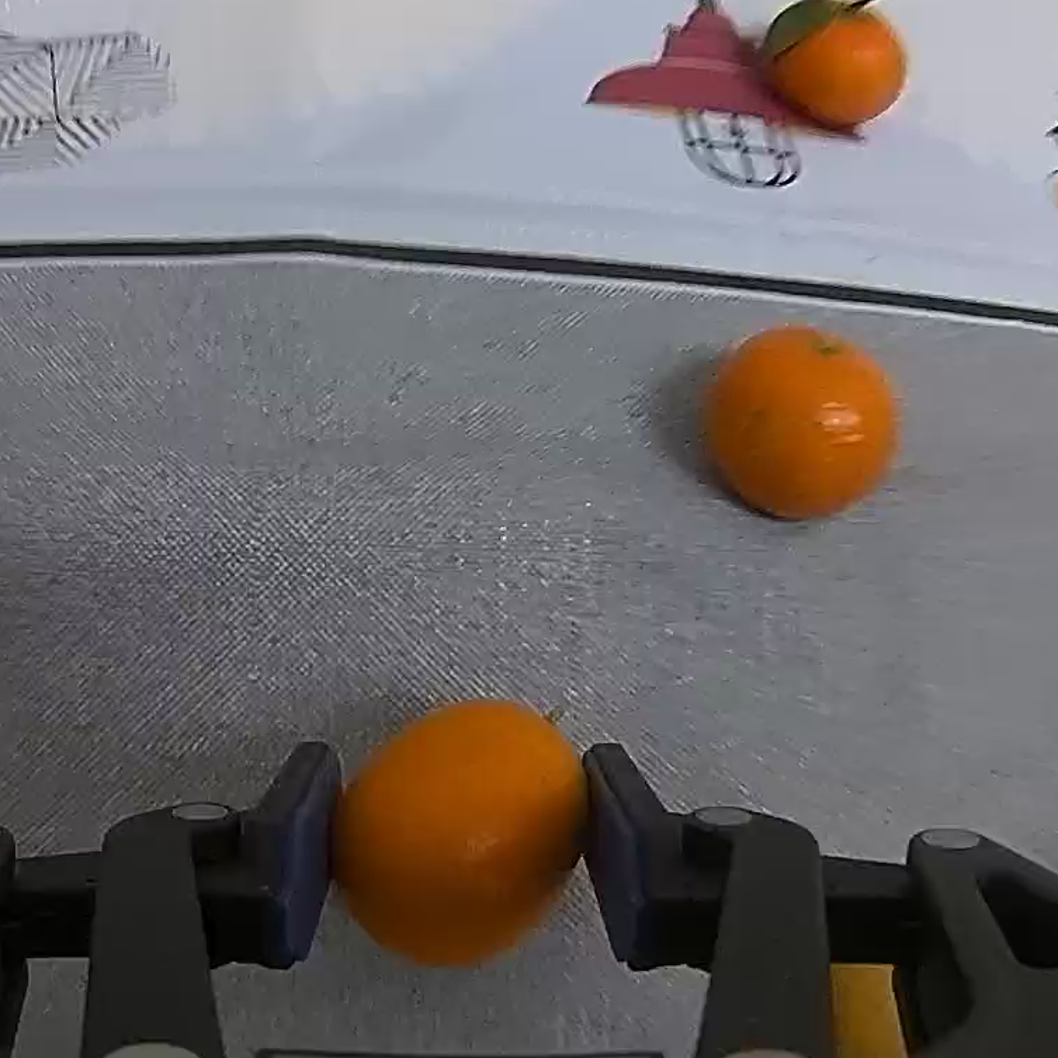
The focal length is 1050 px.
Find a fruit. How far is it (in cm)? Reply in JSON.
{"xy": [465, 821], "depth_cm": 12.4}
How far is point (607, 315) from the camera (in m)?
0.23
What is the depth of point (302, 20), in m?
0.26
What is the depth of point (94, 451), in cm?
20.0
